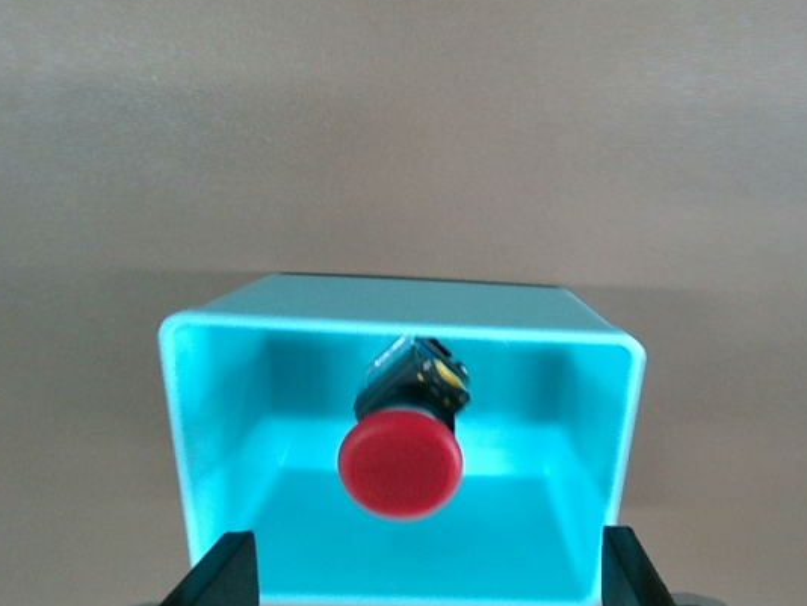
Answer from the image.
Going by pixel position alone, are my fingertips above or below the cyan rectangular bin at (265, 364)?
In the picture, the fingertips are below the cyan rectangular bin at (265, 364).
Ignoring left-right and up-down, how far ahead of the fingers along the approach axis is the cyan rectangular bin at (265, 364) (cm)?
8.6 cm along the approach axis.
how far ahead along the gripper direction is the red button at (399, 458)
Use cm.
That'd be 1.2 cm.
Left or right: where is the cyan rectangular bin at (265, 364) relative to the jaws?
The cyan rectangular bin at (265, 364)? left.
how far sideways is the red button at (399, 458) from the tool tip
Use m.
0.011 m left or so.
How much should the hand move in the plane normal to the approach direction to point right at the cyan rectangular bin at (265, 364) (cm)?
It's 7.6 cm left and 3.7 cm up in the gripper's frame.
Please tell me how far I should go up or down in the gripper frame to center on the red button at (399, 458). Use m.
The TCP, moving up or down in the end effector's frame to center on the red button at (399, 458), needs to go 0.021 m up.
